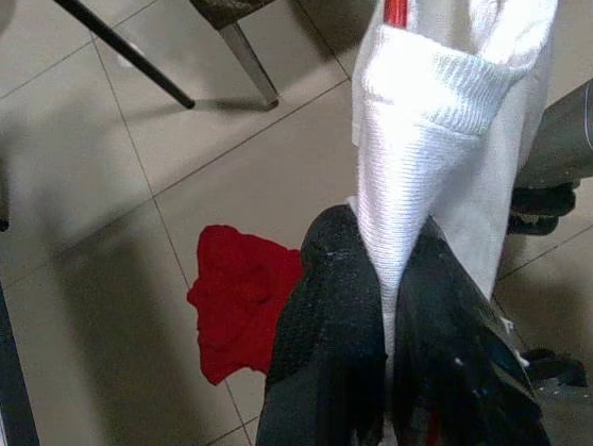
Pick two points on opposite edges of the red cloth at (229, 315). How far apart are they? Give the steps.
True size: about 31.5 cm
Edge pixels: (207, 379), (257, 236)
Size in the image = sqrt((257 - 207)^2 + (379 - 236)^2) = 151 px
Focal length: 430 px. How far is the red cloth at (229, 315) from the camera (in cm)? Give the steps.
Distance from the camera = focal length * true size / size in the image = 430 * 31.5 / 151 = 89.7 cm
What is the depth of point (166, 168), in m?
1.04
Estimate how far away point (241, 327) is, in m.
0.91
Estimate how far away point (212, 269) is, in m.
0.95
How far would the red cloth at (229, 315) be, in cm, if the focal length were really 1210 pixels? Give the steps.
Distance from the camera = focal length * true size / size in the image = 1210 * 31.5 / 151 = 252.4 cm
